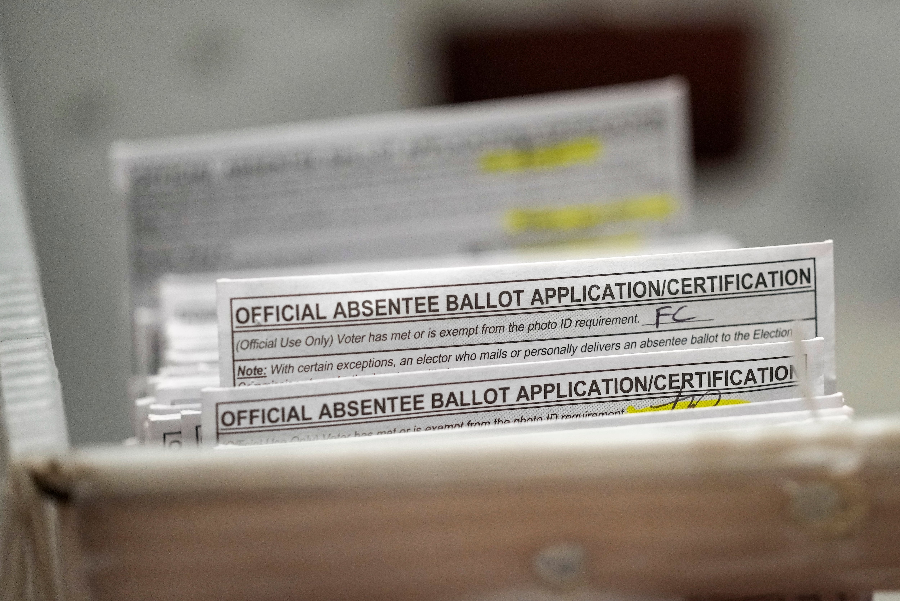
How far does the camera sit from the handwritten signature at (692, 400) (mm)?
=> 244
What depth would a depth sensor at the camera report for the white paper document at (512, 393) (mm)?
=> 241
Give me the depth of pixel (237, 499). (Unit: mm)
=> 203
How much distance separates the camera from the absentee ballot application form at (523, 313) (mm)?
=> 243
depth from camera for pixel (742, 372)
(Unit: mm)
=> 243
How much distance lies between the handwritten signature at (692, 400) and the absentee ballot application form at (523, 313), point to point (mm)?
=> 48
